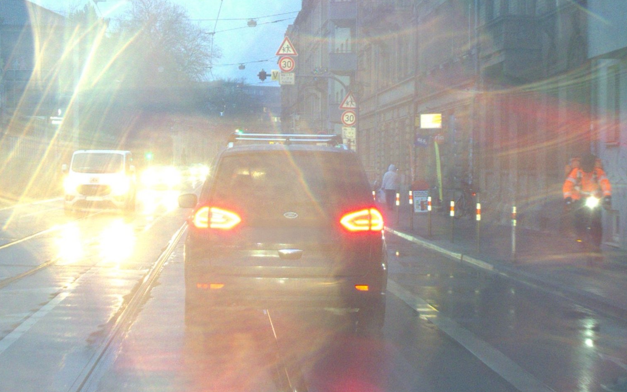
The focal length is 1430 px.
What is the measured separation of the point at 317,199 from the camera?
11950mm

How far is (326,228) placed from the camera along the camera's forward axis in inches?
469

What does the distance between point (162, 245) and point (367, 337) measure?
6.13 feet

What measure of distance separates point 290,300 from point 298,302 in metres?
0.07

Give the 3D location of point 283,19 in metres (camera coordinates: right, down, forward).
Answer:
(-1.12, -6.55, 53.25)

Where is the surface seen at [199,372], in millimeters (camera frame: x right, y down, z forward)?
(-937, 1436, 11706)

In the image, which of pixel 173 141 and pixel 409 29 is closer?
pixel 173 141

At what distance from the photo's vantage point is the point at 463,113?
45.9m

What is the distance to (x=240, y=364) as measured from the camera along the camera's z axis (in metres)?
11.8

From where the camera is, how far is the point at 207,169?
1189cm

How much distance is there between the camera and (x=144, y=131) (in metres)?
11.9

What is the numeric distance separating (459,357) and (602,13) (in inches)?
595

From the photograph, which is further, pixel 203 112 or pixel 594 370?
pixel 594 370

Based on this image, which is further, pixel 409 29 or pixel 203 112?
pixel 409 29

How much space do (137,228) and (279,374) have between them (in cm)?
167

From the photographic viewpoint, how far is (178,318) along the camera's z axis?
1183 centimetres

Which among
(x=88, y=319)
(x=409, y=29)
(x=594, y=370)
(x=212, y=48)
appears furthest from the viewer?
(x=409, y=29)

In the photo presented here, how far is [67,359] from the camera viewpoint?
1130cm

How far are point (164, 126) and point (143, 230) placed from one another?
0.88 m

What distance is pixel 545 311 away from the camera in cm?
2133

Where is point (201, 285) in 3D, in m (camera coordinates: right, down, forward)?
(-0.93, 0.74, 11.86)

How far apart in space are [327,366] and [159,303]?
148 cm

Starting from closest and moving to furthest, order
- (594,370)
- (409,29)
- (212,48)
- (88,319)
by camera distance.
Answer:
(88,319), (594,370), (212,48), (409,29)
